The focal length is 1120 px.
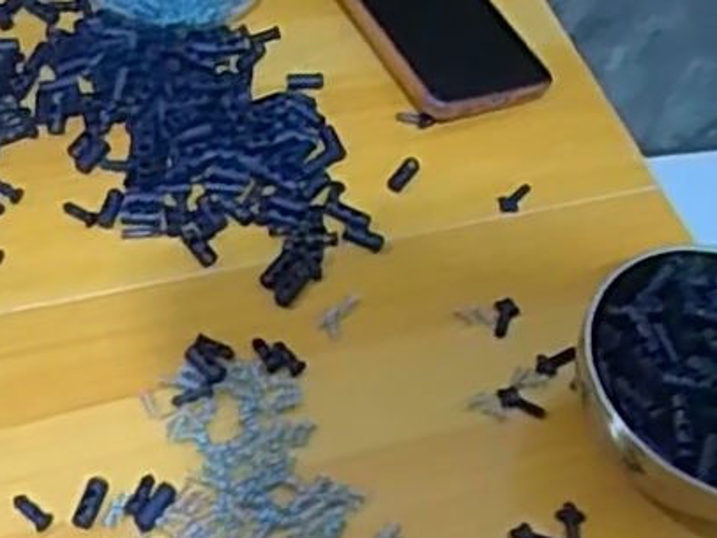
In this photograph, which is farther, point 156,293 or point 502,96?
point 502,96

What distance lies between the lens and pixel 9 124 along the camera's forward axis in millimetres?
521

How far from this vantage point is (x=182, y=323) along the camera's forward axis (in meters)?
0.470

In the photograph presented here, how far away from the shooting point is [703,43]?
939mm

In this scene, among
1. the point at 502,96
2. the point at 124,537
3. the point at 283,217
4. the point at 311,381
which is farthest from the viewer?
the point at 502,96

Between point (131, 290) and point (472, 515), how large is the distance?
0.560ft

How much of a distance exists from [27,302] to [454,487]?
7.60 inches

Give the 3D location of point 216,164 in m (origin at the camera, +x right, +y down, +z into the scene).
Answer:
(-0.065, -0.048, 0.514)

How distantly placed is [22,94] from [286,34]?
14.1 cm

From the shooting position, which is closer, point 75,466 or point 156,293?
point 75,466

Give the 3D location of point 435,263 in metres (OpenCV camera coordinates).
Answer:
(0.034, -0.002, 0.505)

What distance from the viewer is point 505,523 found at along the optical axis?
43.3 centimetres

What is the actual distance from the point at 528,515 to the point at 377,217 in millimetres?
154

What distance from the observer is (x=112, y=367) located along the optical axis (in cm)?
45.5

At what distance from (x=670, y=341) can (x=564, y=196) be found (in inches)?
4.81

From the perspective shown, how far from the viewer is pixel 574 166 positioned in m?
0.546

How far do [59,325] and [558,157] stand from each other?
24.9 cm

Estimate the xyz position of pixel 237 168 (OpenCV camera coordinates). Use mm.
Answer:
(-56, -46, 515)

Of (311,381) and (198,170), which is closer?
(311,381)

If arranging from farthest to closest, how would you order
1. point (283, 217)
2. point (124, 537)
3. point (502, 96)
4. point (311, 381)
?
point (502, 96)
point (283, 217)
point (311, 381)
point (124, 537)

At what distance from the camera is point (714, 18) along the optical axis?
92.5 centimetres

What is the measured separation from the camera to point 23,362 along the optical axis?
1.478 feet

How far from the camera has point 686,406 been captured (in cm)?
41.1
